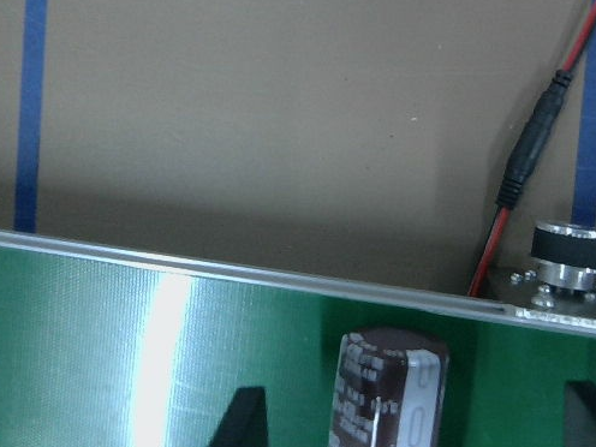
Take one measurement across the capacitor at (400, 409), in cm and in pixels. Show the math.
Real span: about 3.2 cm
Edge pixels: (331, 403), (440, 414)
Span in the image = sqrt((440 - 331)^2 + (414 - 403)^2) = 110 px
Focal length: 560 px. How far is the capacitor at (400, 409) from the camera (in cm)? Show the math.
Depth = focal length * real span / span in the image = 560 * 3.2 / 110 = 16.3 cm
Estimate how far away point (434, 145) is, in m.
0.234
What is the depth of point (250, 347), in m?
0.177
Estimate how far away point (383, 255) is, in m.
0.236
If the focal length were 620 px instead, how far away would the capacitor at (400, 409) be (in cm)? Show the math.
Depth = focal length * real span / span in the image = 620 * 3.2 / 110 = 18.0 cm
